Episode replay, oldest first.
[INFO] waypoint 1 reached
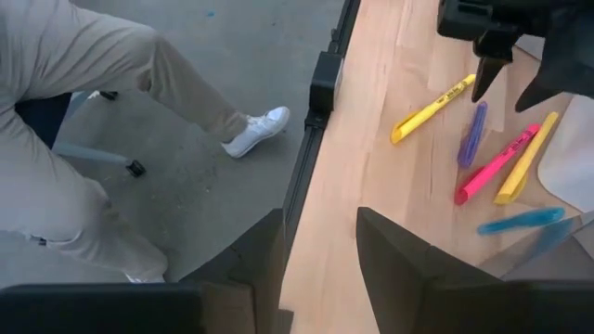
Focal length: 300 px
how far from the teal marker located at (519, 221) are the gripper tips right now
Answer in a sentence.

Measured from the fingertips, the teal marker located at (519, 221) is 0.292 meters away.

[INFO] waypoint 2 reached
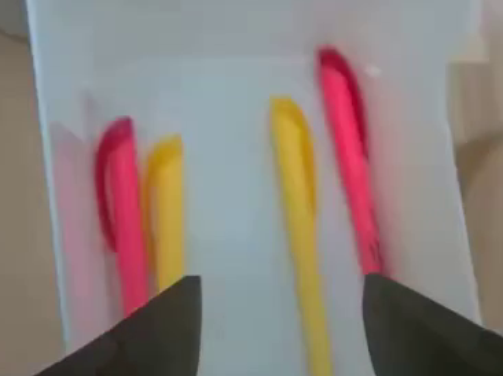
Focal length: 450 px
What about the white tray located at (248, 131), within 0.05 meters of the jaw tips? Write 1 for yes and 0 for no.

0

